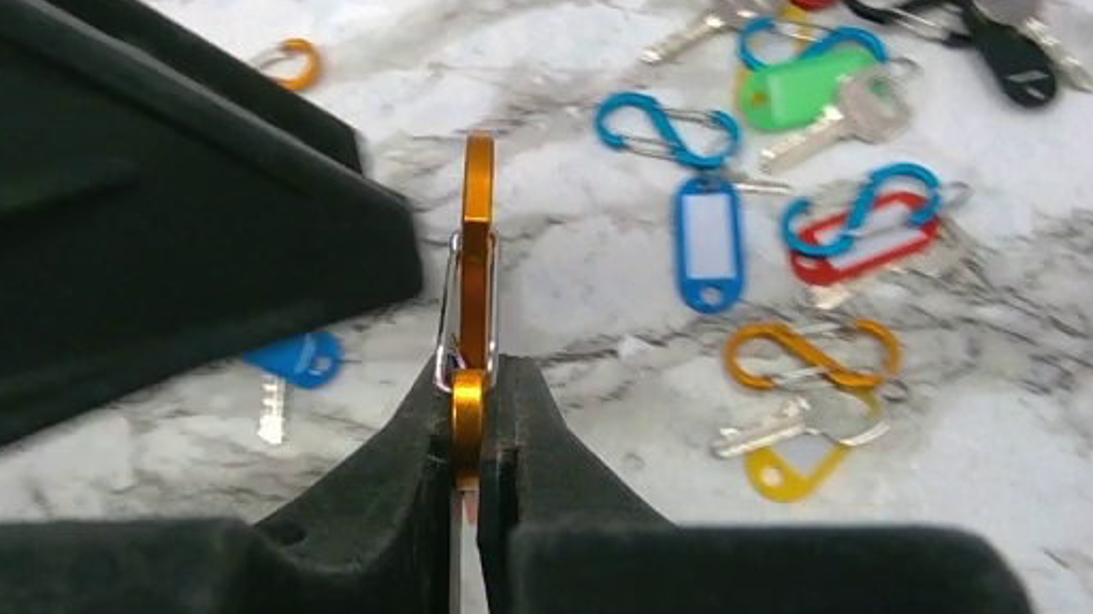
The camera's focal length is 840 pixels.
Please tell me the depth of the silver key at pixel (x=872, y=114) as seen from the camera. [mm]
282 millimetres
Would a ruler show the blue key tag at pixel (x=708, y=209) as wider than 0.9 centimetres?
Yes
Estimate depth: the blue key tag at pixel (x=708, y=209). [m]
0.282 metres
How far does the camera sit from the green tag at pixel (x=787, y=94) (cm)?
28.5 centimetres
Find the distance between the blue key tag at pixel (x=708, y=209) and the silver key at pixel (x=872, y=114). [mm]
64 millimetres
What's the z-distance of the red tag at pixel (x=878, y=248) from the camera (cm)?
26.6 centimetres
